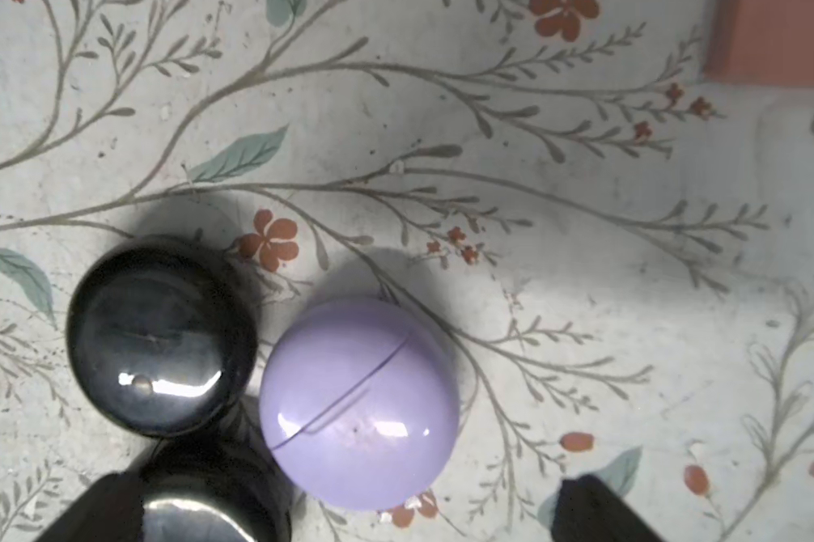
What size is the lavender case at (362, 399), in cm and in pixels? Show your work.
Actual size: about 4.8 cm
Edge pixels: (321, 500), (400, 307)
Size in the image = sqrt((400 - 321)^2 + (500 - 307)^2) = 209 px
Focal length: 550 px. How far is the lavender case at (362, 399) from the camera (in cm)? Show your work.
Depth = focal length * actual size / size in the image = 550 * 4.8 / 209 = 12.6 cm
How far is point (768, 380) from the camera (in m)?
0.134
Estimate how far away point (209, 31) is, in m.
0.139
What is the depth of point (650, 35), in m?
0.126
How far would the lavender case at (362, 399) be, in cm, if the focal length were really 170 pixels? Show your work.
Depth = focal length * actual size / size in the image = 170 * 4.8 / 209 = 3.9 cm
